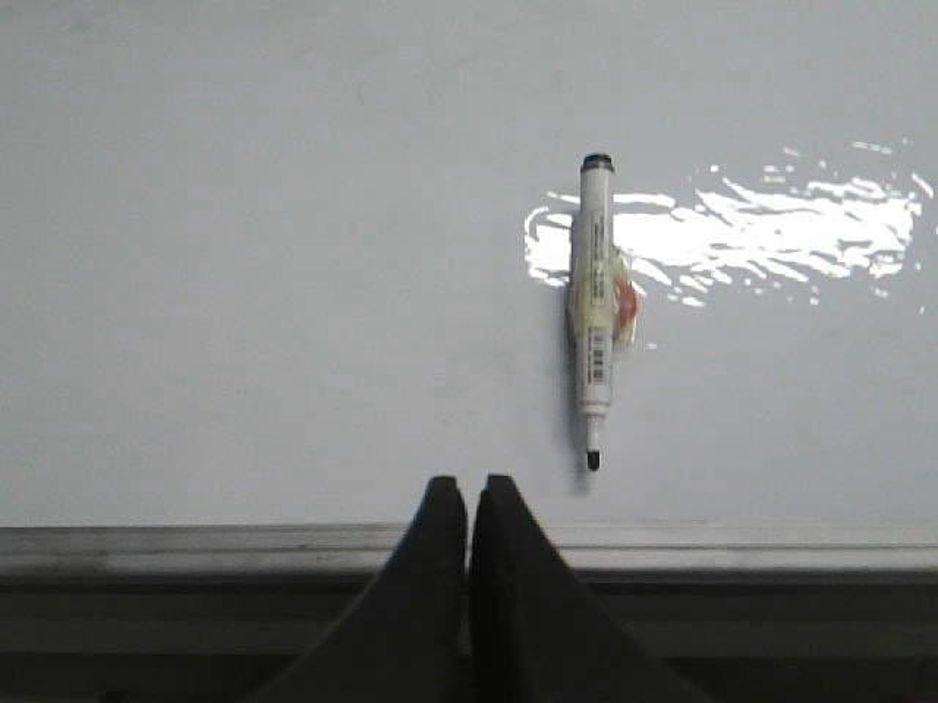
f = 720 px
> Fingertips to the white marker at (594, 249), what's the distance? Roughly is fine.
22 centimetres
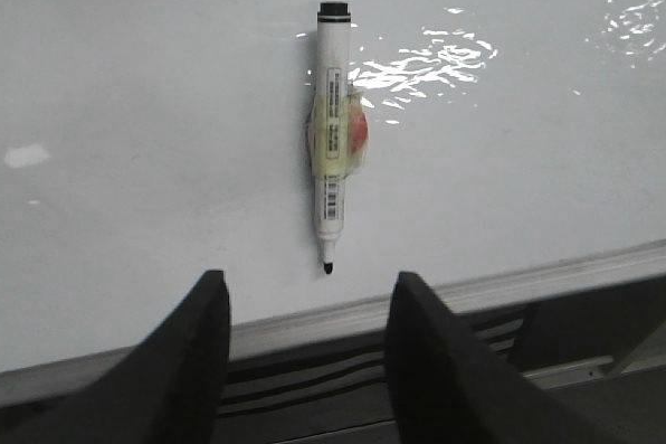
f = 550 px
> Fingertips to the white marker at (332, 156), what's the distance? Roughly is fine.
15 centimetres
